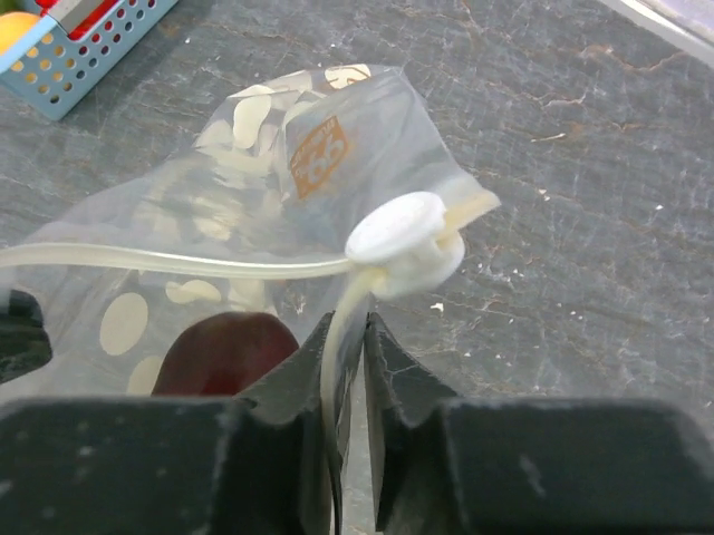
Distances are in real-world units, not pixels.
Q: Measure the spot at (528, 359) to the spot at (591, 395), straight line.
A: 6.1 cm
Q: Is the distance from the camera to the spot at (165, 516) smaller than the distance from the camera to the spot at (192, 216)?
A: yes
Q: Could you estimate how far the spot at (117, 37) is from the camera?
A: 37.3 cm
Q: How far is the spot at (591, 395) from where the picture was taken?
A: 36.3 cm
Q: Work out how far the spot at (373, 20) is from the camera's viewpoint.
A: 41.2 cm
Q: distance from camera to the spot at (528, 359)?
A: 36.5 cm
